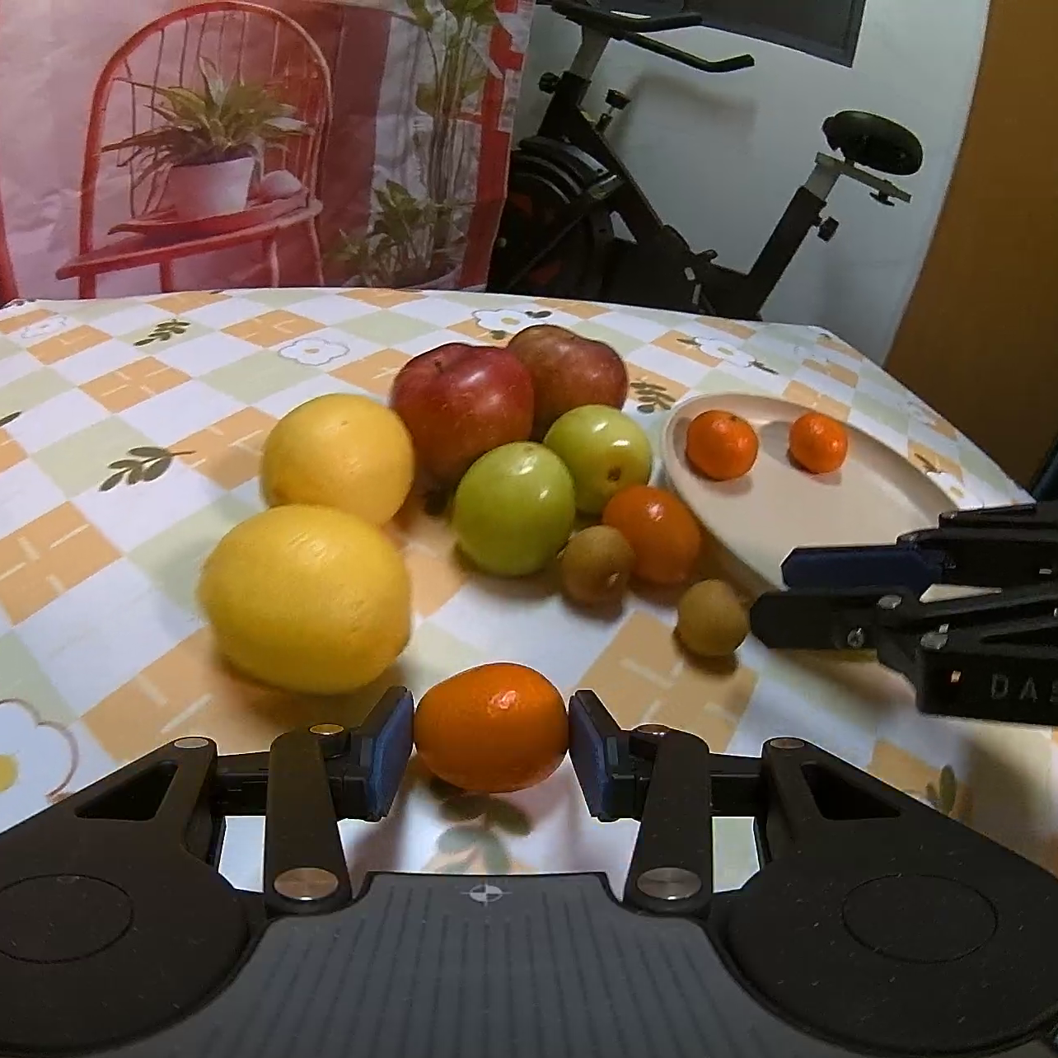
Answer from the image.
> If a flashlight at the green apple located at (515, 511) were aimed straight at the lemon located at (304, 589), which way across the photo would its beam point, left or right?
left
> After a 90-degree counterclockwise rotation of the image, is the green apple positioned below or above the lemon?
above
